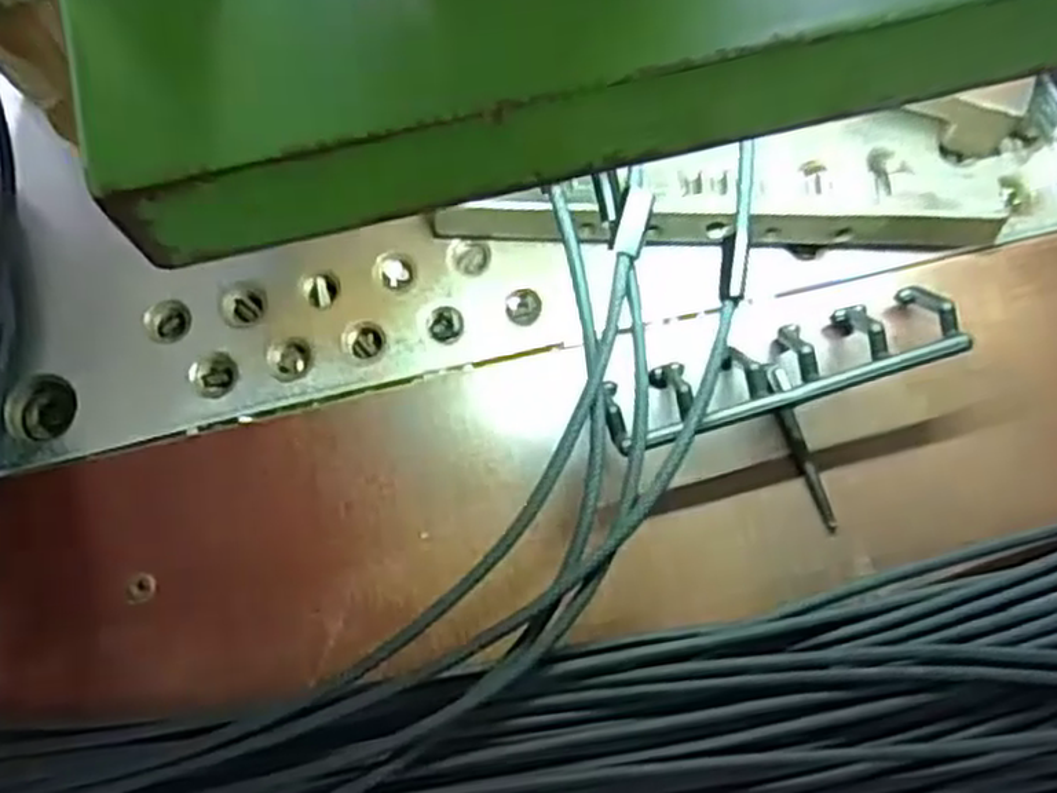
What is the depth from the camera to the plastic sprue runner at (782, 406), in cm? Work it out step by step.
Edge pixels: (620, 452), (972, 339)
Actual size parallel to the image plane: about 11.0 cm
Size in pixels = sqrt((972 - 620)^2 + (452 - 339)^2) = 370 px
Focal length: about 970 px
Depth = focal length * actual size / size in pixels = 970 * 11.0 / 370 = 28.8 cm
